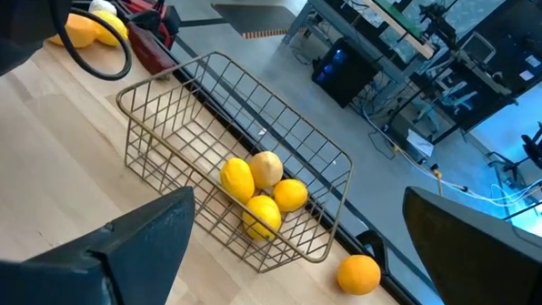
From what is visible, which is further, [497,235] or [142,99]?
[142,99]

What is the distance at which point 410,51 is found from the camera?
302.9cm

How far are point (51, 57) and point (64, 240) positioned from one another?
291 millimetres

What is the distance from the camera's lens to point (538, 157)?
451.0 cm

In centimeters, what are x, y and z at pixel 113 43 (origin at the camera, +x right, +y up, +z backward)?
(-27.3, 18.9, -51.3)

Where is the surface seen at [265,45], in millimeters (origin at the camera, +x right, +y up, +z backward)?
(-61, 1103, -3080)

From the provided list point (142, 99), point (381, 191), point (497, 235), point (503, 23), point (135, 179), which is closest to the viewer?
point (497, 235)

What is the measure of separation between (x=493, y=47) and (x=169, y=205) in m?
3.841

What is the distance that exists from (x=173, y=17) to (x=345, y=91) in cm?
194.7

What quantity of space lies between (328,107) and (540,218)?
3.232m

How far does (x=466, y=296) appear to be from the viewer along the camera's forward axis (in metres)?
0.079

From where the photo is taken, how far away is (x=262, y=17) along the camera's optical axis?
3.485 meters

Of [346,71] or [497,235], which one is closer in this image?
[497,235]

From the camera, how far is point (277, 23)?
3635mm

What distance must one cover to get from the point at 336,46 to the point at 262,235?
9.413 ft

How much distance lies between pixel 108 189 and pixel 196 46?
225.2cm

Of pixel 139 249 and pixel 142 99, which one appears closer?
pixel 139 249

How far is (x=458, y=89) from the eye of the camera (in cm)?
336.7

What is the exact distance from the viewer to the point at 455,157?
396.4 cm

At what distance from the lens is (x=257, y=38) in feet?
10.153

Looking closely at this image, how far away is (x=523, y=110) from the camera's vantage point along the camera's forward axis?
4421 mm

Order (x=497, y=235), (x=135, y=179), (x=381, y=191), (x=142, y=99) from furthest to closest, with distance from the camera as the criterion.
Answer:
(x=381, y=191)
(x=142, y=99)
(x=135, y=179)
(x=497, y=235)

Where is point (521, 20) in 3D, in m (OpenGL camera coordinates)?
(2.410, 1.268, -2.812)
